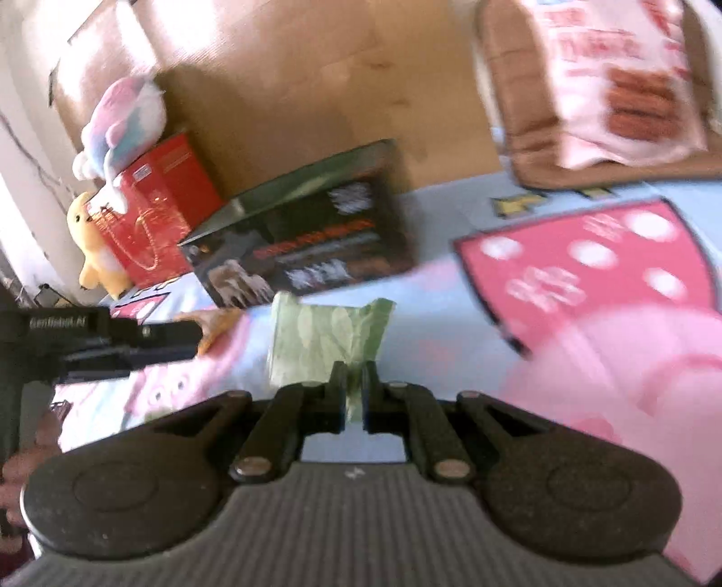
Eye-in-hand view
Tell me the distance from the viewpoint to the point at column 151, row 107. 35.3 centimeters, roughly.
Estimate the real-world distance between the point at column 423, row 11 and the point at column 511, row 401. Approximately 38.3 centimeters.
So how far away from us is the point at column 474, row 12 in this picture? Around 26.4 centimeters.
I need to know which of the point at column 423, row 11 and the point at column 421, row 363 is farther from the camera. The point at column 423, row 11, it's more distant.
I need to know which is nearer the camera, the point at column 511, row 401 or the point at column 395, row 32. I'd say the point at column 511, row 401.
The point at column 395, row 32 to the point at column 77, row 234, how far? I'd say 60.3 centimeters.
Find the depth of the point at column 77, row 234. 45.5 centimeters or so.
